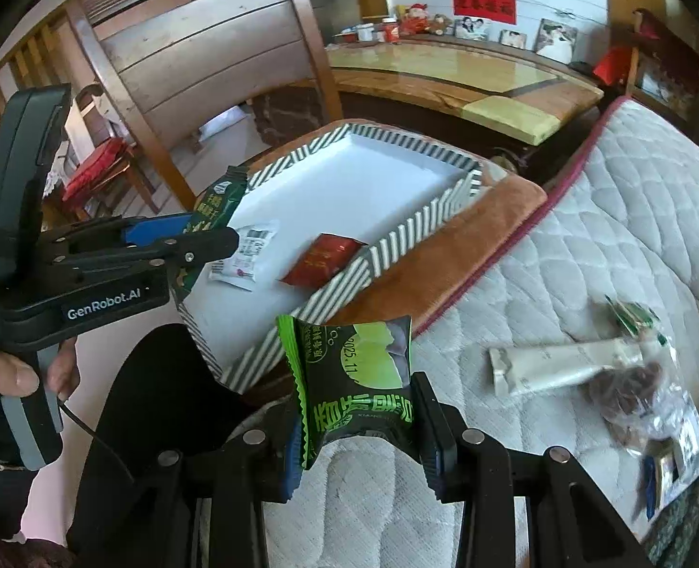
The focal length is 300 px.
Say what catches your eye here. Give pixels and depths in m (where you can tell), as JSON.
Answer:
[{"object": "quilted mattress", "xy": [617, 234]}, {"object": "red packet", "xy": [323, 259], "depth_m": 0.250}, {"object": "long white packet", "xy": [560, 364], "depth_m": 0.188}, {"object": "wooden chair", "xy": [202, 61]}, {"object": "box", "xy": [402, 244], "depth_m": 0.255}]

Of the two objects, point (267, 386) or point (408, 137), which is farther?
point (408, 137)

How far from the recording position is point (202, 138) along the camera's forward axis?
1.871 m

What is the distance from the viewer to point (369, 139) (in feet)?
1.290

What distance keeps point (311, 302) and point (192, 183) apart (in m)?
1.707

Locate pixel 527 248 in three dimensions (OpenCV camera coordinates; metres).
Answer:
(0.196, -0.043, 0.284)

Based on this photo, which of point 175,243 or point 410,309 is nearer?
point 175,243

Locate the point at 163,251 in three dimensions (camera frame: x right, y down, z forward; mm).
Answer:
(-87, -17, 119)

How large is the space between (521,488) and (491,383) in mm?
173

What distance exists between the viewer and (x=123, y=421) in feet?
0.588

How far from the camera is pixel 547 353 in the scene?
19.9cm

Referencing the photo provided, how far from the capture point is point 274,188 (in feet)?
1.258

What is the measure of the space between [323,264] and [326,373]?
0.157 metres

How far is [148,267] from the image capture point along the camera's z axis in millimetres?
99

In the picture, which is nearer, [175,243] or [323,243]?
[175,243]

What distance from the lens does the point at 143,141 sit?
1.088 ft

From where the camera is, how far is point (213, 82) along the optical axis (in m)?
0.363

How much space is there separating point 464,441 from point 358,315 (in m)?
0.178
